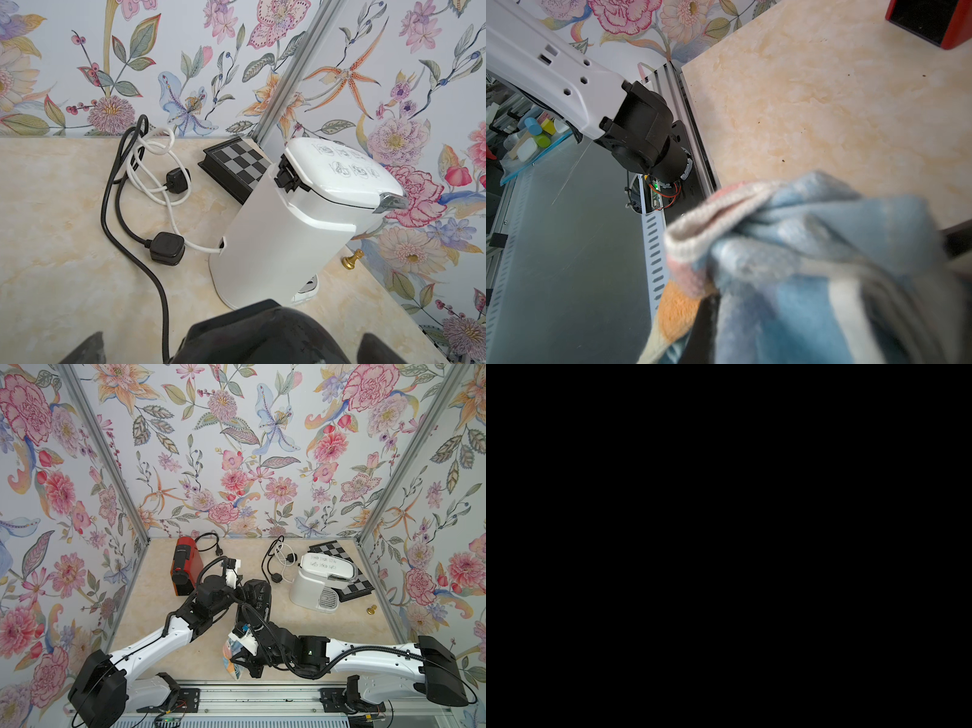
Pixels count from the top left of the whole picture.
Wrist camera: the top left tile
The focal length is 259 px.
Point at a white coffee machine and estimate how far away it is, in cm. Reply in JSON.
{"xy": [287, 227], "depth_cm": 29.0}
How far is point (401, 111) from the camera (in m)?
0.587
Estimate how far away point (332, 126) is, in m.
0.705
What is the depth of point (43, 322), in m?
0.274
